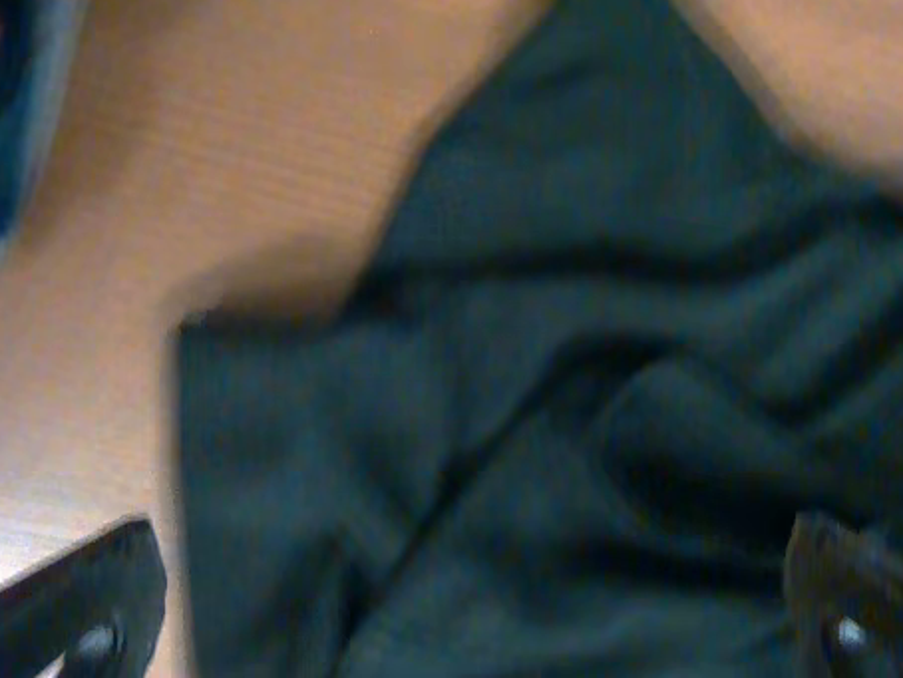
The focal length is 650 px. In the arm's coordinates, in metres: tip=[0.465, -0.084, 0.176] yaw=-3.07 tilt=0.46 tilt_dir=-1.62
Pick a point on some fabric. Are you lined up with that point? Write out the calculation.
Fabric: at (665, 348)
Going straight down, the gripper lands at: (451, 399)
Offset right in the picture ≈ 0.092 m
Offset up in the picture ≈ 0.022 m
Picture right, in the arm's axes = (cos(yaw), sin(yaw)) = (cos(-3.07), sin(-3.07)) = (-0.997, -0.072)
Picture up, in the arm's axes = (-sin(yaw), cos(yaw)) = (0.072, -0.997)
Move = offset right × picture right + offset up × picture up = 0.092 × (-0.997, -0.072) + 0.022 × (0.072, -0.997) = (-0.090, -0.029) m
New position = tip + move = (0.465, -0.084) + (-0.090, -0.029) = (0.375, -0.113) m
Distance to move = √((-0.090)² + (-0.029)²) = 0.095 m
Lined up (within 0.02 m)? 0.095 ≥ 0.02, so no
